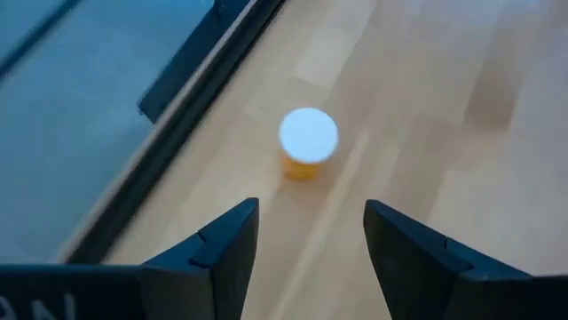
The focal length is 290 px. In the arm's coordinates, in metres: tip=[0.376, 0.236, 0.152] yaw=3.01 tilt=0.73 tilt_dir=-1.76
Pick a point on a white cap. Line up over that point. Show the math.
White cap: pixel (308, 134)
Going straight down, the gripper lands at: (290, 250)
Gap right in the picture ≈ 0.011 m
Gap up in the picture ≈ 0.078 m
Picture right, in the arm's axes = (cos(yaw), sin(yaw)) = (cos(3.01), sin(3.01)) = (-0.991, 0.131)
Picture up, in the arm's axes = (-sin(yaw), cos(yaw)) = (-0.131, -0.991)
Move = gap right × picture right + gap up × picture up = 0.011 × (-0.991, 0.131) + 0.078 × (-0.131, -0.991) = (-0.021, -0.076) m
Target = tip + move = (0.376, 0.236) + (-0.021, -0.076) = (0.355, 0.160) m
Length of the move = √((-0.021)² + (-0.076)²) = 0.079 m
Lined up before moving (within 0.02 m)? 0.079 ≥ 0.02, so no
